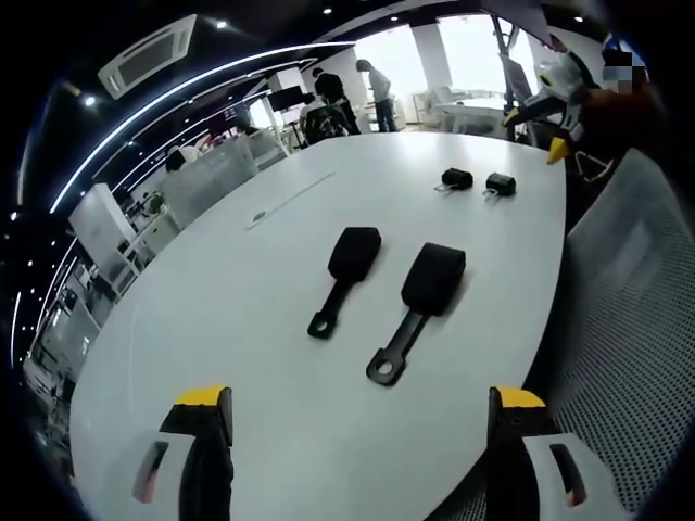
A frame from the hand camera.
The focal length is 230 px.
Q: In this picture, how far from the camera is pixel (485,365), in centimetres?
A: 16.7 cm
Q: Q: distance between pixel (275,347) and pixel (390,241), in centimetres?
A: 20.3 cm
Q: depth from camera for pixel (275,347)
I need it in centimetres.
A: 24.0 cm
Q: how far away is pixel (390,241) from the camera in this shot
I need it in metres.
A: 0.313 m
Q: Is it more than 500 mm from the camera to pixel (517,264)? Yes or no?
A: no
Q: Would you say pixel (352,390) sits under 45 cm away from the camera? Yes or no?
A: yes
